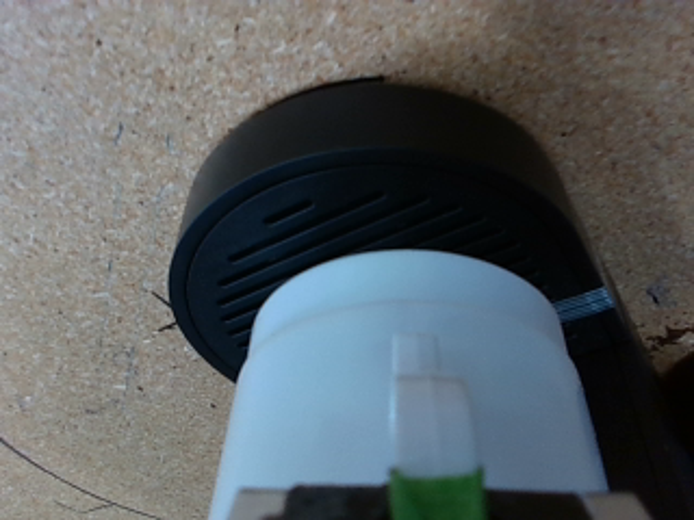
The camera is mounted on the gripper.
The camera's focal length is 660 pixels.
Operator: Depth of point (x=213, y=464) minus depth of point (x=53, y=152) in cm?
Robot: approximately 13.7 cm
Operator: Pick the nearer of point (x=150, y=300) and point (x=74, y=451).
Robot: point (x=150, y=300)
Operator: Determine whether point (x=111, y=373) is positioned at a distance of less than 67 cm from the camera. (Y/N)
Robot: Y
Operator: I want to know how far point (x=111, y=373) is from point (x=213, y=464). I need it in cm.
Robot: approximately 8.4 cm
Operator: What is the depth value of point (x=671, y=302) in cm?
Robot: approximately 23.5 cm
